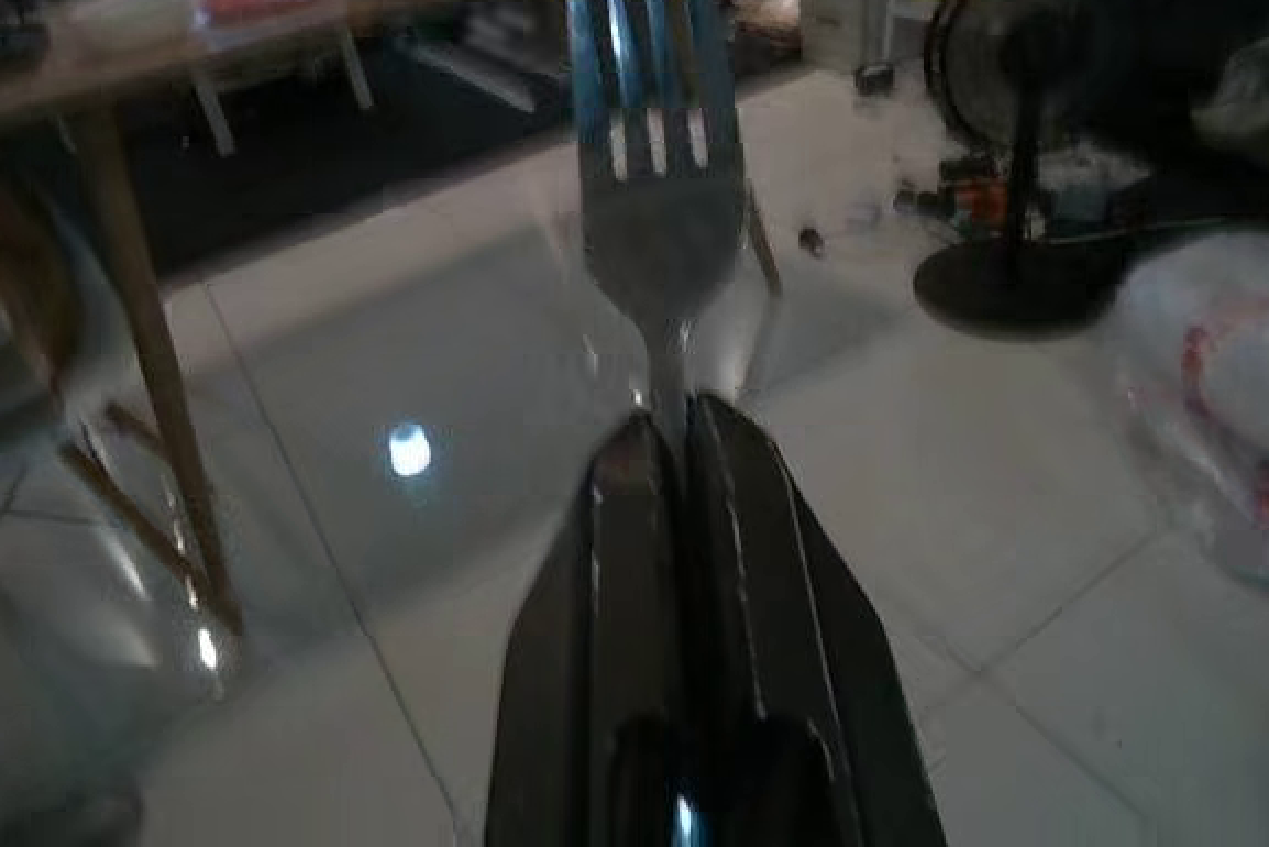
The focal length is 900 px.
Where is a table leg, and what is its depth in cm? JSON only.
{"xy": [97, 133], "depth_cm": 101.7}
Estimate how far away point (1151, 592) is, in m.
0.995
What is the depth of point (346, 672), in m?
1.079
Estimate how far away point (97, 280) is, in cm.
110.3
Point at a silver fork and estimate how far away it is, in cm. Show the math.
Pixel: (660, 229)
Endpoints: (581, 180), (741, 168)
Apparent span = √((741 - 581)² + (180 - 168)²) = 160 px
Real span ≈ 2.3 cm
Depth = focal length × real span / apparent span = 900 × 2.3 / 160 = 12.9 cm
